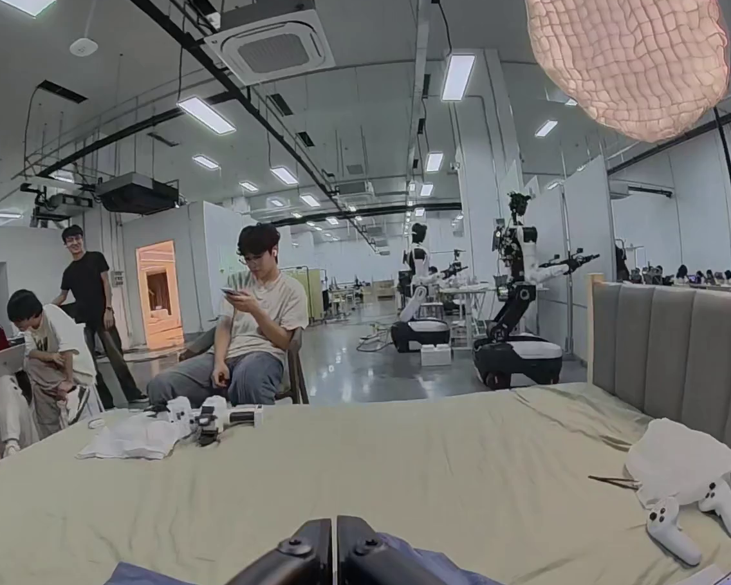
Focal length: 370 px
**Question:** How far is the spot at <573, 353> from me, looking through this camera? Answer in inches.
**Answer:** Its depth is about 130.2 in.

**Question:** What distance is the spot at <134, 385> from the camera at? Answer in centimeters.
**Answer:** Its depth is about 290.9 cm.

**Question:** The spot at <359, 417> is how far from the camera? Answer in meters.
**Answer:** 1.045 m.

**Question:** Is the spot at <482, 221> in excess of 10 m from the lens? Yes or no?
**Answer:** no

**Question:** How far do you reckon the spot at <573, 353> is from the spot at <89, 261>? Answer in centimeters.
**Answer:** I'd say 470.2 cm.

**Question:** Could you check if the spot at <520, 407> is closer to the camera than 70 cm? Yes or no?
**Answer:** no

